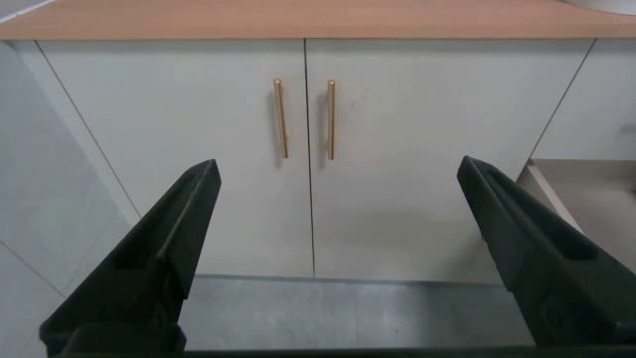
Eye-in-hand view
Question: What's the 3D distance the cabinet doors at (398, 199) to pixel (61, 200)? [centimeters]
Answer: 64.6 centimeters

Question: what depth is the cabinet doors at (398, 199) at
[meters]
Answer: 0.700 meters

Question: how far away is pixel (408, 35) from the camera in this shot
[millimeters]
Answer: 442 millimeters

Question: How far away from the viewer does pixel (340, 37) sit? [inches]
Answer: 17.5 inches

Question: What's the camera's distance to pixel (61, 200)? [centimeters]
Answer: 57.3 centimeters

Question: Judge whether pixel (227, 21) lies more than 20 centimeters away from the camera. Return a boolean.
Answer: true

